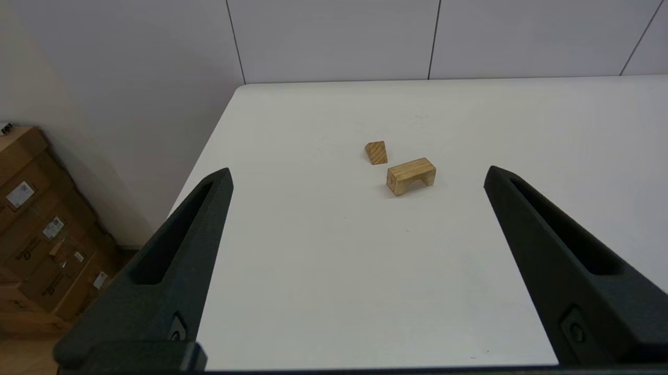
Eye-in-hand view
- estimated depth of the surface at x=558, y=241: 0.085 meters
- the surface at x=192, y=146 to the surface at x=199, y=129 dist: 0.063 meters
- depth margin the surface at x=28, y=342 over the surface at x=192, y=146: 0.189 meters
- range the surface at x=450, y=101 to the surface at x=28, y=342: 1.435 meters
